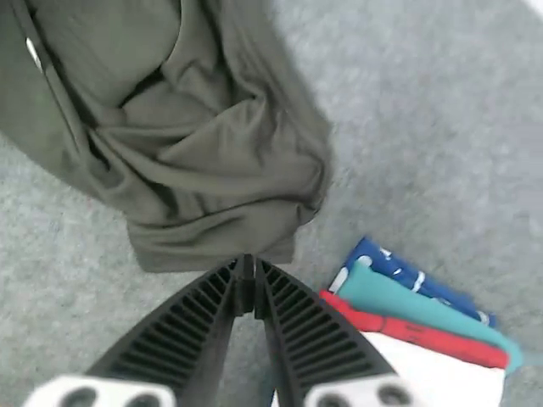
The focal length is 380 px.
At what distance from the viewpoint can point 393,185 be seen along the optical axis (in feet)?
1.095

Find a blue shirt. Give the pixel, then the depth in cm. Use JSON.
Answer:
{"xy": [399, 270], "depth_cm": 31.7}

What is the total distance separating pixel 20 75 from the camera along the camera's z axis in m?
0.257

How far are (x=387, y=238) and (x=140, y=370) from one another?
0.922ft

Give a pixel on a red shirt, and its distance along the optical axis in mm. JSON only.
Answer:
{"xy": [399, 331], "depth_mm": 289}

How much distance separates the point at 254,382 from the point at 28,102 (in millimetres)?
264

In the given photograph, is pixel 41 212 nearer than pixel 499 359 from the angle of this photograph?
Yes

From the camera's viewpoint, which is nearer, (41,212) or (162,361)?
(162,361)

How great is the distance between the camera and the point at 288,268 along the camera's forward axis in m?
0.310

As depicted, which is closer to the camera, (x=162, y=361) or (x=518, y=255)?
(x=162, y=361)

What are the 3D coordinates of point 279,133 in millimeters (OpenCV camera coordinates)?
(0, -56, 306)

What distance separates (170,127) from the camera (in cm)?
28.4

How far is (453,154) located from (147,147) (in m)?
0.264

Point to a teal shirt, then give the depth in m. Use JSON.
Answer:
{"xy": [416, 307], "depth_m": 0.306}

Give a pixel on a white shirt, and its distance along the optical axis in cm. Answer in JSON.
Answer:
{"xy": [424, 377], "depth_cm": 28.7}

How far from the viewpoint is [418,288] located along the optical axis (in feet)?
1.054

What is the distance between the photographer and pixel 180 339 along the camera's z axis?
0.304 feet

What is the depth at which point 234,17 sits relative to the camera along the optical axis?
29.2cm

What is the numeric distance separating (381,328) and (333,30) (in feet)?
0.782

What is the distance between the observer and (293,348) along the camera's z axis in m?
0.092

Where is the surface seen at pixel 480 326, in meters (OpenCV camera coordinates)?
(0.167, 0.102, 0.320)
